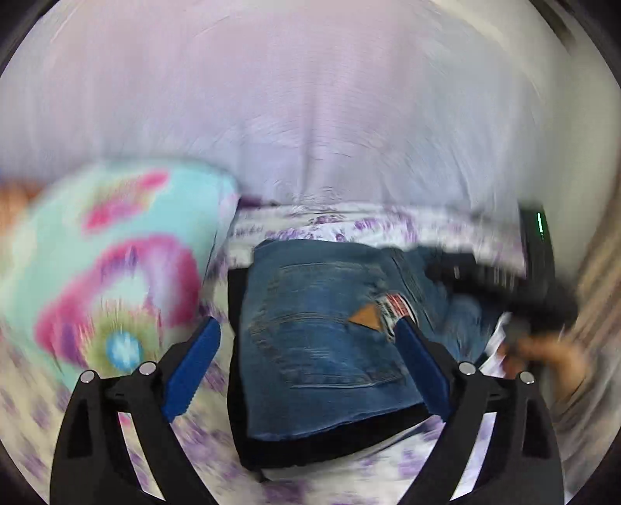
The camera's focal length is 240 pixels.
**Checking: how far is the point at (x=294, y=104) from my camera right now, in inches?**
14.9 inches

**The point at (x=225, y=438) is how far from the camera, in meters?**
0.194 meters

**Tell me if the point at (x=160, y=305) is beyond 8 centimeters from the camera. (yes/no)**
yes

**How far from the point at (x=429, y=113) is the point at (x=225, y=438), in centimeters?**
62.5 centimeters

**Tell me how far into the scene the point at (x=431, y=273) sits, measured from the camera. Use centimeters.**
19.2 centimeters

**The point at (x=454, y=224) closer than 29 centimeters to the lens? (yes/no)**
no

